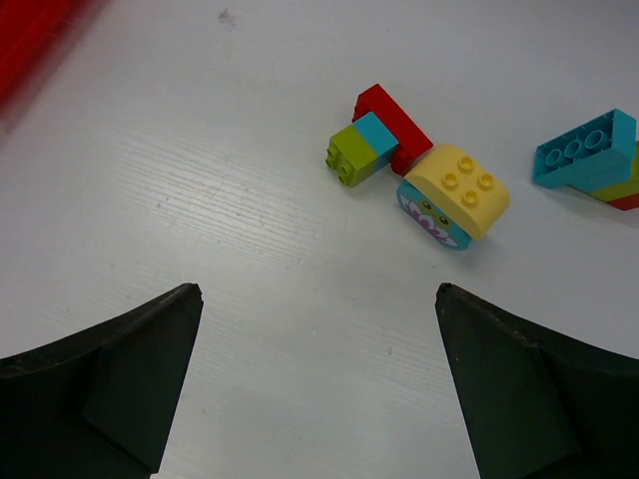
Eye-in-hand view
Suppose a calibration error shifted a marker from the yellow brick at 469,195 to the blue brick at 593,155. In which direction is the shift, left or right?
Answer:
right
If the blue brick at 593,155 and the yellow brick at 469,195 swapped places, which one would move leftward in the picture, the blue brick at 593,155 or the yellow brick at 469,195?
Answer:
the blue brick
